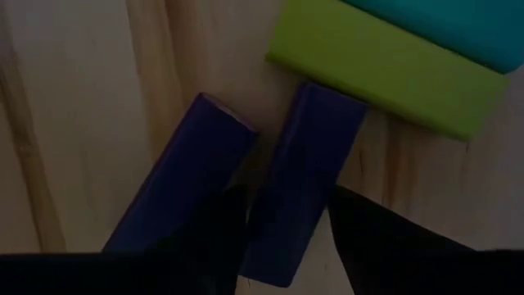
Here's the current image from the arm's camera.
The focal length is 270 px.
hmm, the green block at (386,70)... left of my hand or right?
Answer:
Right
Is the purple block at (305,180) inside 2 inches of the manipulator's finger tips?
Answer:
Yes
